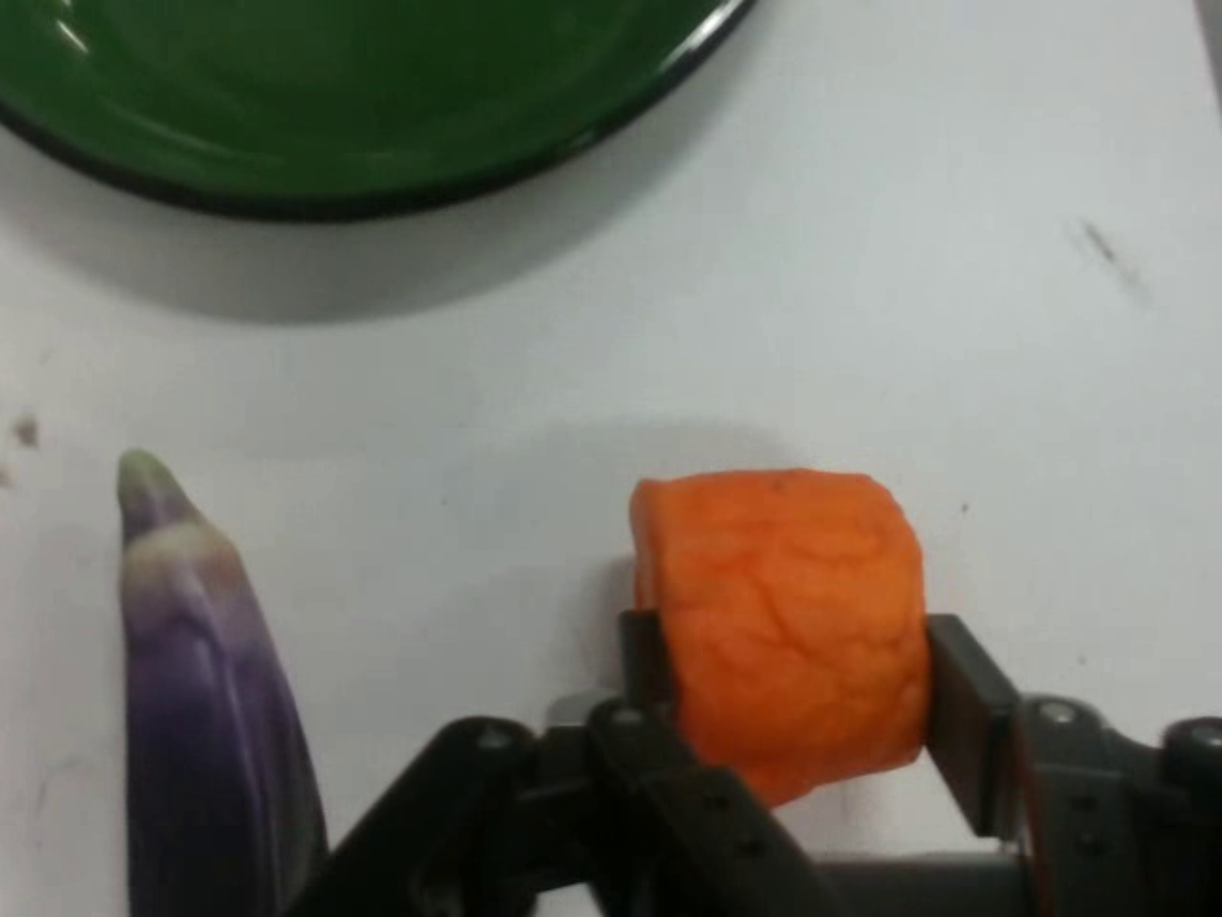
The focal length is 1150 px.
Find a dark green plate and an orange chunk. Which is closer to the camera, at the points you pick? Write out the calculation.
Dark green plate: pixel (384, 182), depth ≈ 24.0 cm
Orange chunk: pixel (787, 619), depth ≈ 16.8 cm
Depths: 16.8 < 24.0
Answer: orange chunk
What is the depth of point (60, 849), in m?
0.244
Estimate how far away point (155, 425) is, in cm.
26.1
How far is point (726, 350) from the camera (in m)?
0.258
